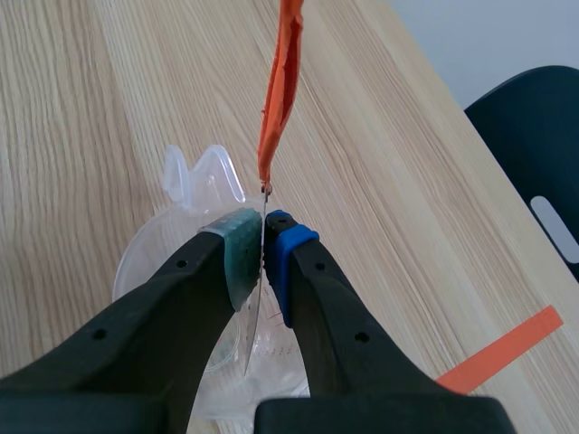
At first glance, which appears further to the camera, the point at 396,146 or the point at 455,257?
the point at 396,146

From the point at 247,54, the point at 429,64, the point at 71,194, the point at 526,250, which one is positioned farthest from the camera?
the point at 429,64

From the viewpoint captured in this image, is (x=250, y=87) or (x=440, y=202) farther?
(x=440, y=202)

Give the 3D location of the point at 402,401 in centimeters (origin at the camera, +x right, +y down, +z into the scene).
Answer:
(1.3, 2.3, 4.4)

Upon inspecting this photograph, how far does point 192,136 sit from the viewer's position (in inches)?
11.04

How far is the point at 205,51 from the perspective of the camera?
327 millimetres

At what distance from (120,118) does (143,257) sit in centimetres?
11.3

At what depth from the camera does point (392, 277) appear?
0.957 ft

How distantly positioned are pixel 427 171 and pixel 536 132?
247 millimetres

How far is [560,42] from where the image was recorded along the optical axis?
0.75 metres

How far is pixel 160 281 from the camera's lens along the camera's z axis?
0.08m

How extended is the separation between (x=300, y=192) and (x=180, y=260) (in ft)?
0.70

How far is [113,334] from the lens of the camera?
62 millimetres

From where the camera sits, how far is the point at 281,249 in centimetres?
10.1

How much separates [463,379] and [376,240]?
127 millimetres

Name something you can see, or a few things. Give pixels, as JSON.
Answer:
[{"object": "plate", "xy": [255, 326]}, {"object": "beaker", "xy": [185, 218]}]

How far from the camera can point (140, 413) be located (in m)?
0.04

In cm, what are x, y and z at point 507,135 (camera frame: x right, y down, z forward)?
(31.4, -11.8, 51.7)
